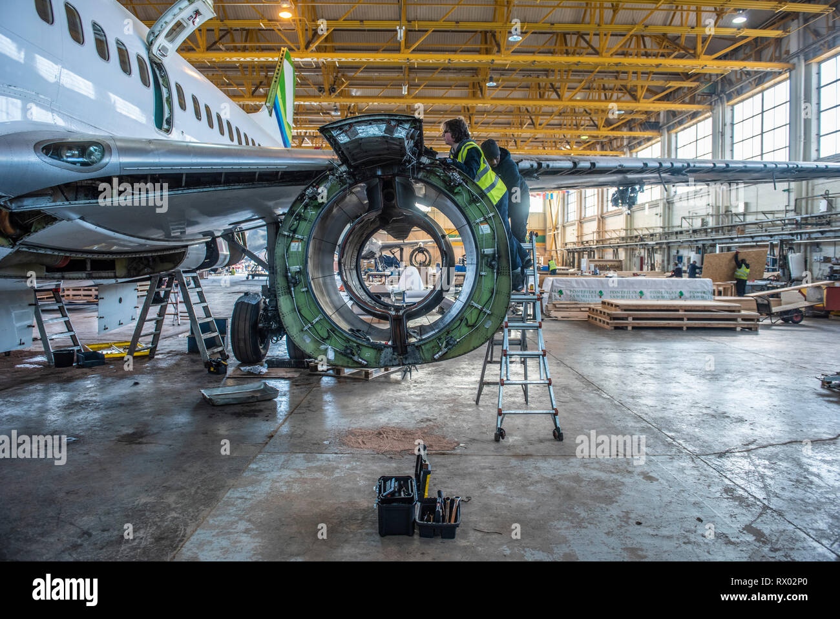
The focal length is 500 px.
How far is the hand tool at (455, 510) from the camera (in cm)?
269.7
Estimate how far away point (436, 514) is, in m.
2.615
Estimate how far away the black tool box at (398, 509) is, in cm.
262.3
